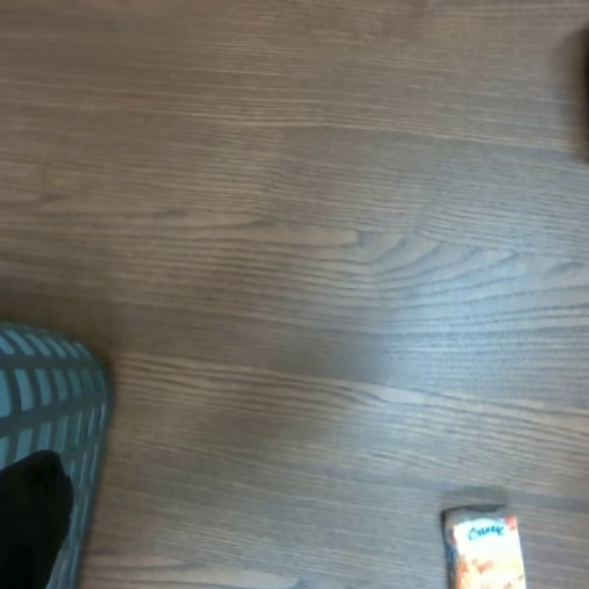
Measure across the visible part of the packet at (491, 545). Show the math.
Actual size ≈ 5.5 cm
Edge pixels: (445, 550), (518, 543)
Size in pixels = √((518 - 445)² + (550 - 543)²) = 73 px
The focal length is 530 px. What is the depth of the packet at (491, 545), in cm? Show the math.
Distance = focal length × actual size / size in pixels = 530 × 5.5 / 73 = 39.9 cm
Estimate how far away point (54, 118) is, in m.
0.460
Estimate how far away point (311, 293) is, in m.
0.443
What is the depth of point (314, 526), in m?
0.429
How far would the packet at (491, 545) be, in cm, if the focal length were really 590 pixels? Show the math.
Distance = focal length × actual size / size in pixels = 590 × 5.5 / 73 = 44.5 cm
